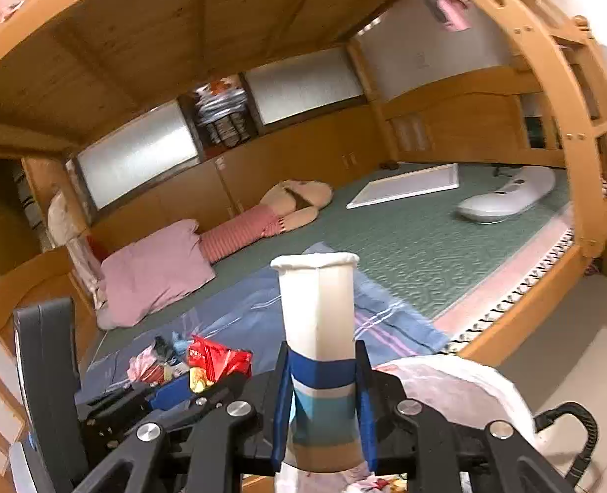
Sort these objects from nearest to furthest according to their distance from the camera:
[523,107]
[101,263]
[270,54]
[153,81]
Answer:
[523,107]
[153,81]
[101,263]
[270,54]

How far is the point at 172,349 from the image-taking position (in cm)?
69.9

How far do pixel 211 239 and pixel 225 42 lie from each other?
3.165 feet

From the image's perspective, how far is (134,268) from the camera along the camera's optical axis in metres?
1.210

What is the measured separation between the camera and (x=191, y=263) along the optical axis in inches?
49.11

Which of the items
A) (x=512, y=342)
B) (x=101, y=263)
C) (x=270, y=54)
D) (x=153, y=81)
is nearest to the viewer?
(x=512, y=342)

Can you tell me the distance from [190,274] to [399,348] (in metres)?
0.962

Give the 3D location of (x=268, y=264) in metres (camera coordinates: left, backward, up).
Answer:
(0.128, -1.098, -0.062)

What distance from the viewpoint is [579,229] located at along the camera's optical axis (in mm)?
501

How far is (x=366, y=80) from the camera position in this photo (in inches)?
69.79

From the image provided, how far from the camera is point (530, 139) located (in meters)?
0.931

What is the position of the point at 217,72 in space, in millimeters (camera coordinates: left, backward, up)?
(506, -1507, 1007)

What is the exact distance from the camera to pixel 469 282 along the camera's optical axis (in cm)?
54.8

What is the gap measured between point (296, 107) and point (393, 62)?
0.667 metres

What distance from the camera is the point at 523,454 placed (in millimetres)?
44

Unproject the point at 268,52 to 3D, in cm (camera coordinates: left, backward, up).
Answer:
(22.4, -150.8, 113.6)

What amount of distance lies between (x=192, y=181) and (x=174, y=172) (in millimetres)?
140

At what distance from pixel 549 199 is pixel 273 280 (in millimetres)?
897

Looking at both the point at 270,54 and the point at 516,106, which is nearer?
the point at 516,106

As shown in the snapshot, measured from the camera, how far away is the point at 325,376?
0.091 metres

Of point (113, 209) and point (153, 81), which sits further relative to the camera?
point (113, 209)

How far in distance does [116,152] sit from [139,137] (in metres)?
0.167
